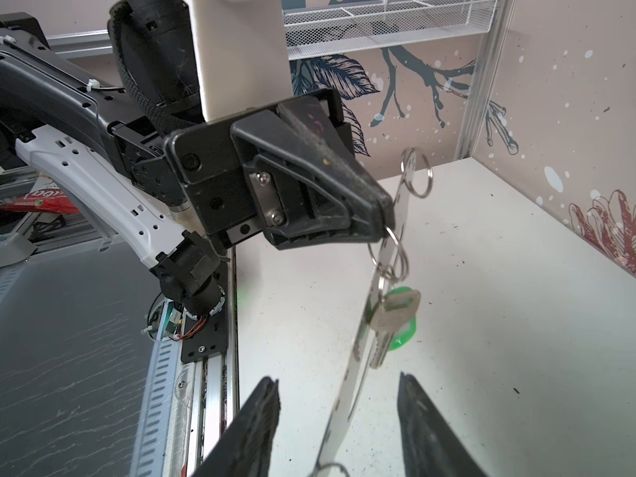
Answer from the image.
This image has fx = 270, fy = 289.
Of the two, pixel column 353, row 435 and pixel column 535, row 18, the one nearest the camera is pixel column 353, row 435.
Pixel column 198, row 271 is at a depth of 42 centimeters.
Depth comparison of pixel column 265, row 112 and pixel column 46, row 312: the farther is pixel column 46, row 312.
